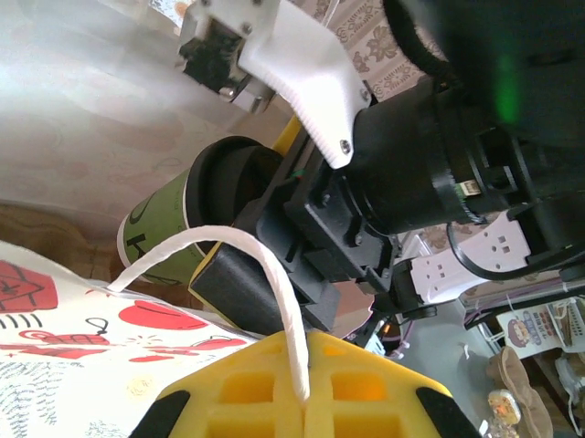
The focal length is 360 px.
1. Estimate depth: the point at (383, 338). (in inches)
about 24.3 in
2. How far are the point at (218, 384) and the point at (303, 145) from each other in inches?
about 4.1 in
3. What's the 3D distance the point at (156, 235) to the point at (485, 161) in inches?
about 6.6 in
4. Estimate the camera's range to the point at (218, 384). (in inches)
about 2.6 in
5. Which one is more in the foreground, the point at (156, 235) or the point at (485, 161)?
the point at (485, 161)
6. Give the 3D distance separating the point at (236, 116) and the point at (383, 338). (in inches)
about 19.9 in
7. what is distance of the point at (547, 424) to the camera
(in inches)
about 31.0 in
